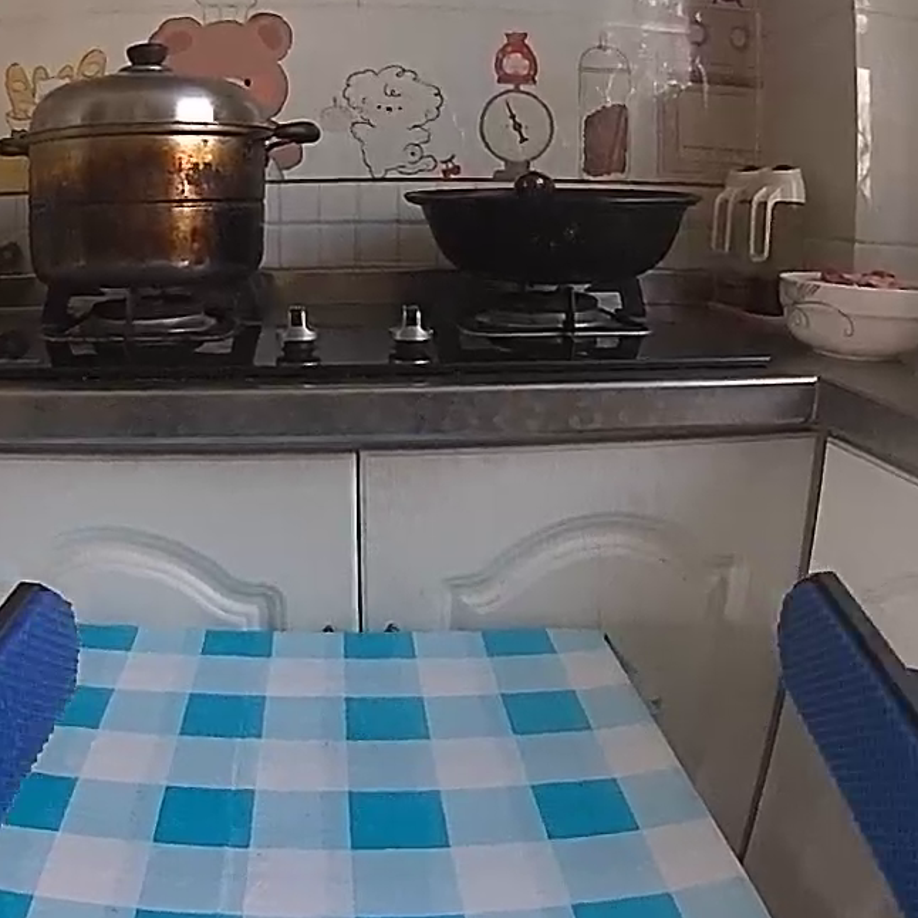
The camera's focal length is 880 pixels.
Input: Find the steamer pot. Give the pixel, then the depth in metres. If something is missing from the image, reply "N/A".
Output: (151,178), 0.77 metres
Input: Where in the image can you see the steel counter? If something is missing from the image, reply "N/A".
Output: (174,405)
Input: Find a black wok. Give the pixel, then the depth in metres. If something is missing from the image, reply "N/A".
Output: (550,228), 0.82 metres
